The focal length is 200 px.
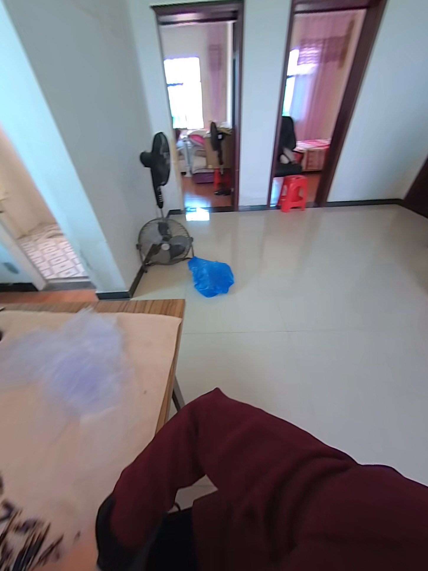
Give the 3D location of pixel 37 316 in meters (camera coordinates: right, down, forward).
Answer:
(-0.552, 0.097, 0.618)

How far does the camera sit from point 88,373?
43.1 centimetres

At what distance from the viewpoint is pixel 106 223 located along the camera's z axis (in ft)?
4.698

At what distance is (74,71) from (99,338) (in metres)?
1.520

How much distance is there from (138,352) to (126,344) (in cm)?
4.4

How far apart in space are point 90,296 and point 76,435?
5.759 feet

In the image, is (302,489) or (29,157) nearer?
(302,489)

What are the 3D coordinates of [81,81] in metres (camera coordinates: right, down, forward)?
(-0.760, -1.172, 1.135)

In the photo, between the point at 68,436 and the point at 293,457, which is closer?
the point at 293,457

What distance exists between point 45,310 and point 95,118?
1307 mm

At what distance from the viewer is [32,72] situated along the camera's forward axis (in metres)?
0.906

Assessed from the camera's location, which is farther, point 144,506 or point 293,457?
point 144,506

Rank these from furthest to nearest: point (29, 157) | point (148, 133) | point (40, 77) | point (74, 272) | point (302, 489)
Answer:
point (74, 272) → point (148, 133) → point (29, 157) → point (40, 77) → point (302, 489)

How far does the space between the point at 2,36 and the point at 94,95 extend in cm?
44.7

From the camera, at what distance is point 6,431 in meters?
0.379

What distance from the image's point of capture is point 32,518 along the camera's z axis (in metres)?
0.302

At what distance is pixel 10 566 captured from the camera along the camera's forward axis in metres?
0.267

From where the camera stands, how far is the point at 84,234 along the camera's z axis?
54.32 inches

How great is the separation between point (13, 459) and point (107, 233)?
136.6 cm

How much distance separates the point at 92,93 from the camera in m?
1.212

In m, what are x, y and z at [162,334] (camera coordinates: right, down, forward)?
(-0.143, 0.138, 0.549)

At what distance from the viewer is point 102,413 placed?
0.398 metres

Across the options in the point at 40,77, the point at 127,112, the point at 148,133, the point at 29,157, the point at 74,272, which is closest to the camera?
the point at 40,77
